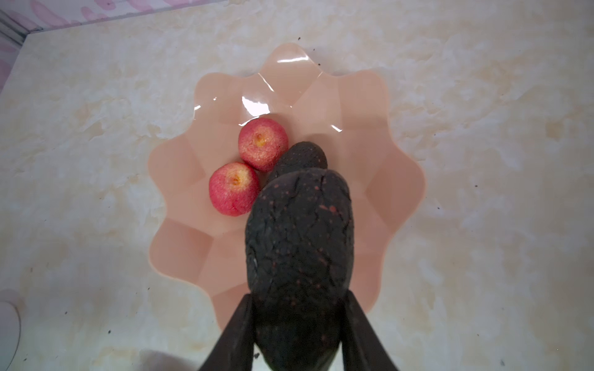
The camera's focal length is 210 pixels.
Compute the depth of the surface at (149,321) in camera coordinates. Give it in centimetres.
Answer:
The surface at (149,321) sits about 23.9 centimetres away.
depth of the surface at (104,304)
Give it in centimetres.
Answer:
25.5 centimetres or so.
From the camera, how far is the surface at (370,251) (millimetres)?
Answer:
The depth is 172 millimetres.
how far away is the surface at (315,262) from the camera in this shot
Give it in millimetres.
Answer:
It's about 73 millimetres away.
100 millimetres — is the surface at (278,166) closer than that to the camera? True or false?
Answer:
False
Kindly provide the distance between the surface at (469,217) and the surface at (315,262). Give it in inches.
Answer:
Just about 8.4 inches.
